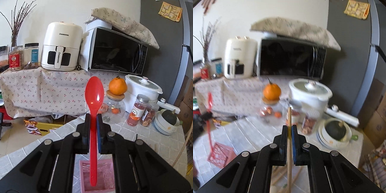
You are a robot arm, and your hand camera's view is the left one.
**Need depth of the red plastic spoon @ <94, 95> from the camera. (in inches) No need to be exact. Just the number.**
5

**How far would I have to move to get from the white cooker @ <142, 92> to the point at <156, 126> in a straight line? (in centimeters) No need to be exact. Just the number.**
20

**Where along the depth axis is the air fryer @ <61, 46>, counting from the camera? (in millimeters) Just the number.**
381

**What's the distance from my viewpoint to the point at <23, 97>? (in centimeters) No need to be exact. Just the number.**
42

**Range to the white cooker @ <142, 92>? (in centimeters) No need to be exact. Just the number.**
39

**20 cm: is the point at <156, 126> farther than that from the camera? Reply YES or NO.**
YES.

